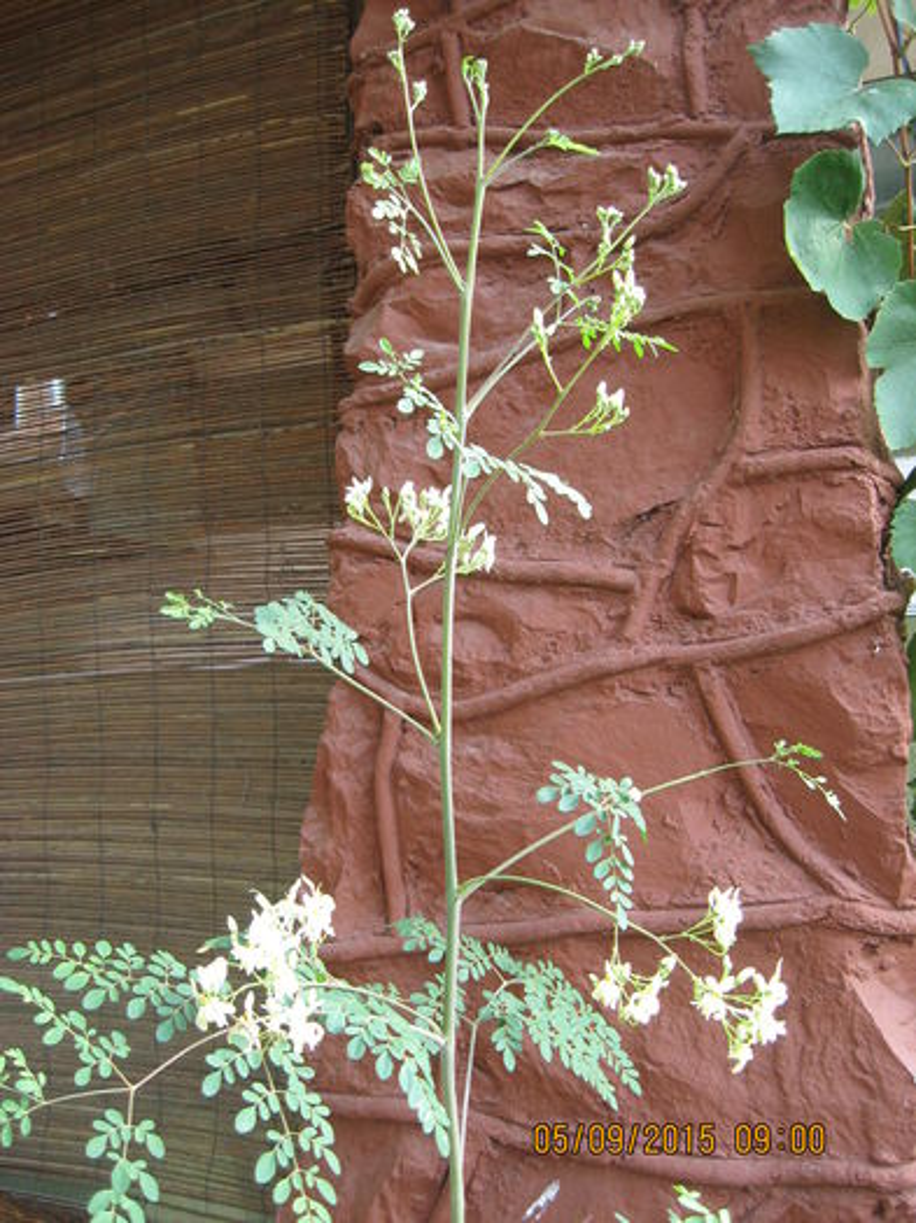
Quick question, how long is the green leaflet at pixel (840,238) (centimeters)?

roughly 10.3 centimeters

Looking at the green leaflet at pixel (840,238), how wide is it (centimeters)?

roughly 5.8 centimeters

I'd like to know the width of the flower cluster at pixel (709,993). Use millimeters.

roughly 94 millimeters

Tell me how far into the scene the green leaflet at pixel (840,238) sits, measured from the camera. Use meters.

roughly 0.975 meters

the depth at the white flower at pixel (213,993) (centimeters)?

roughly 69.2 centimeters

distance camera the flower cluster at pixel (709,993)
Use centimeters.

roughly 75.8 centimeters

